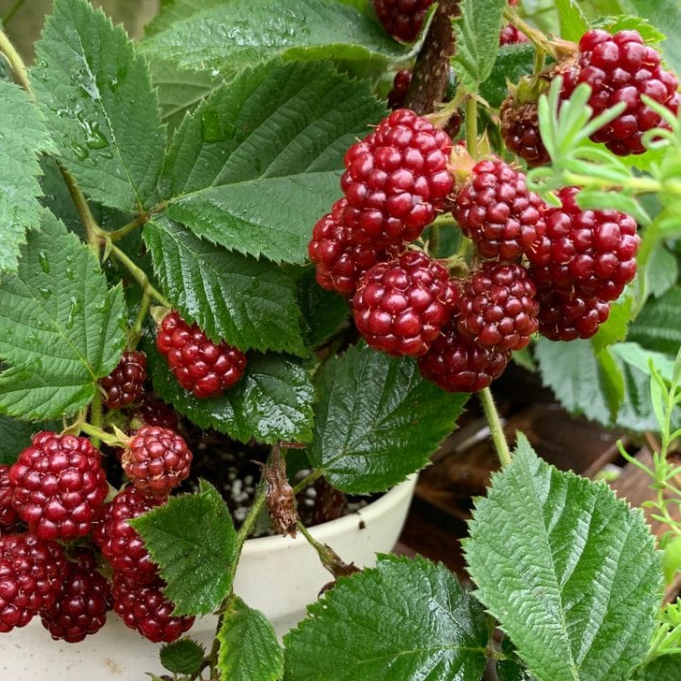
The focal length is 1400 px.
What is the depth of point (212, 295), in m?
0.33
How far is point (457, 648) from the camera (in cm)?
31.7
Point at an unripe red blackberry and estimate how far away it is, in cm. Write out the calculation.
Location: (396, 179)
Edges: (369, 241), (422, 116)
Span in the image = sqrt((422 - 369)**2 + (241 - 116)**2) = 136 px
Real span ~ 2.7 cm
Depth = focal length * real span / span in the image = 1400 * 2.7 / 136 = 27.8 cm
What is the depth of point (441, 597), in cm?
32.3
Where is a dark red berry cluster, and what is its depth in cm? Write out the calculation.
Location: (500, 274)
Edges: (327, 213), (617, 297)
Span in the image = sqrt((617 - 327)**2 + (297 - 213)**2) = 302 px
Real span ~ 6.0 cm
Depth = focal length * real span / span in the image = 1400 * 6.0 / 302 = 27.8 cm
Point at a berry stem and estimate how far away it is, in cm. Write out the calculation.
Location: (495, 426)
Edges: (484, 389), (507, 465)
Span in the image = sqrt((507 - 484)**2 + (465 - 389)**2) = 79 px
Real span ~ 1.9 cm
Depth = focal length * real span / span in the image = 1400 * 1.9 / 79 = 33.7 cm
